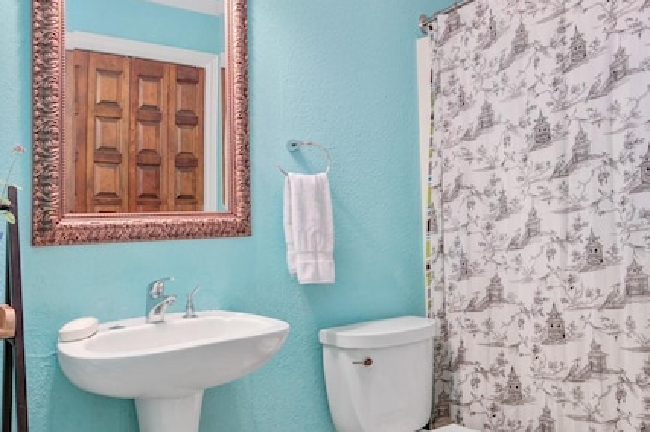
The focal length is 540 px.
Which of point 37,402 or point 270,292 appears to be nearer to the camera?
point 37,402

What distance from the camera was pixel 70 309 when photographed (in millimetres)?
1401

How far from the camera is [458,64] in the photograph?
212cm

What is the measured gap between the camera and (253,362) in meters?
1.34

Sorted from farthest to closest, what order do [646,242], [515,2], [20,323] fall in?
[515,2] → [646,242] → [20,323]

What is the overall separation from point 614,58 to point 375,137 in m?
0.81

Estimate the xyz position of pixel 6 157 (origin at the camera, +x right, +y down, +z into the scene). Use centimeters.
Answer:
(-81, -15, 133)

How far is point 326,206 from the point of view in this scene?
1.83 meters

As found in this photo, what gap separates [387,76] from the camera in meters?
2.16

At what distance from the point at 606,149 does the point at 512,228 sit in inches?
15.2

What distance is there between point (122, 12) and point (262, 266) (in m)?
0.87

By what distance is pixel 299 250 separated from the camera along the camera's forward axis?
5.84 ft

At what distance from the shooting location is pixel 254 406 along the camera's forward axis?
1.74 meters

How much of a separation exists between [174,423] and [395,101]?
1450 millimetres

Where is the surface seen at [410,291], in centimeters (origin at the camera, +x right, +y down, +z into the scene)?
(34, 31, 220)

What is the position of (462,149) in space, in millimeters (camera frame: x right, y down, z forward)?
(513, -248, 2092)

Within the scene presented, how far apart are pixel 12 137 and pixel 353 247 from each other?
118 centimetres

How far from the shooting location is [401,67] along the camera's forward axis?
221 cm

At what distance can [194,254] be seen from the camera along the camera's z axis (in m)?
1.63

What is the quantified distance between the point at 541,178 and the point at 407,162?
54 cm

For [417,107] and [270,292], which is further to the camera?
[417,107]

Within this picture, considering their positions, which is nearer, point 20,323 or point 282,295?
point 20,323

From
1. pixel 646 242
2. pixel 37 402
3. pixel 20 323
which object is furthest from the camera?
pixel 646 242
